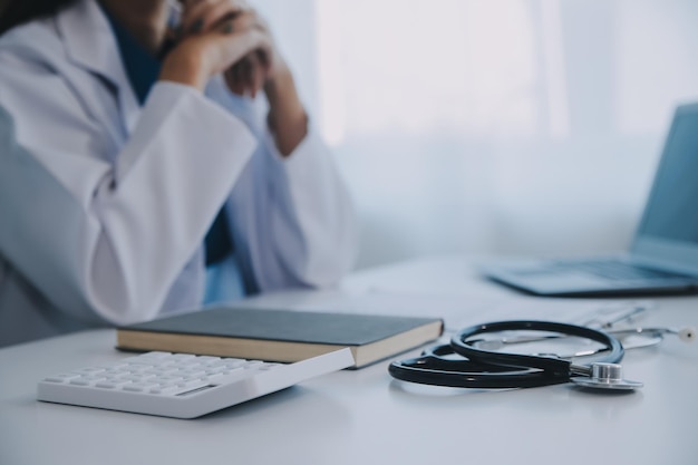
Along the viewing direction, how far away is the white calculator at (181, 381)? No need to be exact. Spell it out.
seventy-four centimetres
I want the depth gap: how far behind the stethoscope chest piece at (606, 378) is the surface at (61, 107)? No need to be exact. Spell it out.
forty-four centimetres
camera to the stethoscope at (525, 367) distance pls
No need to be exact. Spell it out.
seventy-five centimetres
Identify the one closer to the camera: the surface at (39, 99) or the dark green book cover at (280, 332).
the dark green book cover at (280, 332)
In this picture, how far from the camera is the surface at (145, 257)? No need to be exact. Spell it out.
one hundred eleven centimetres
